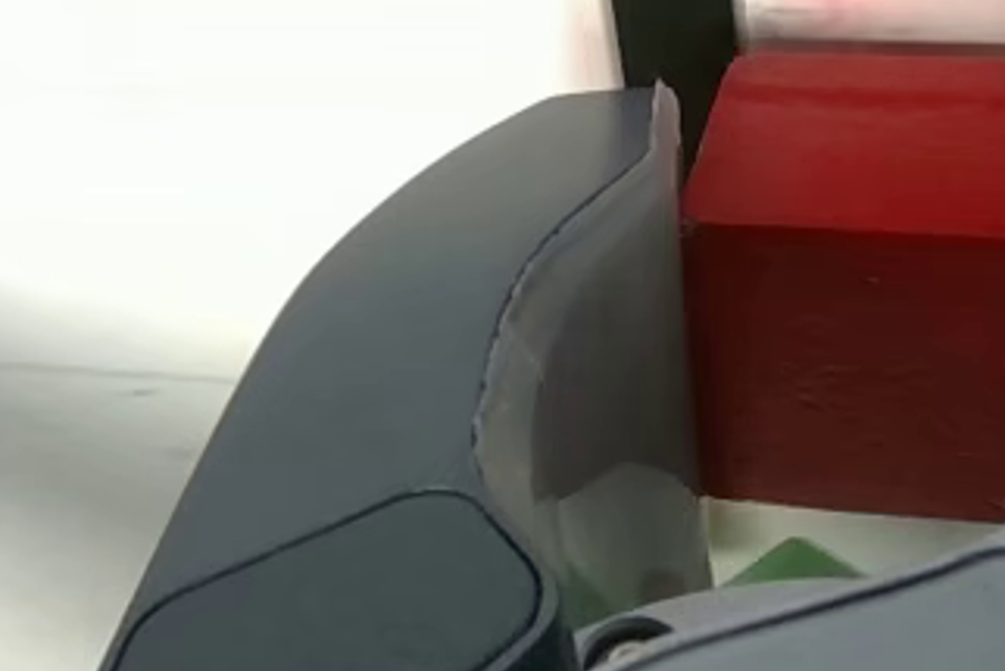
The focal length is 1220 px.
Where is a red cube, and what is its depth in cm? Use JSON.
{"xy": [878, 276], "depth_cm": 12.1}
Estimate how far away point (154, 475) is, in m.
0.247
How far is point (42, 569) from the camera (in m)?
0.277
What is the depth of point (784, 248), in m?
0.122
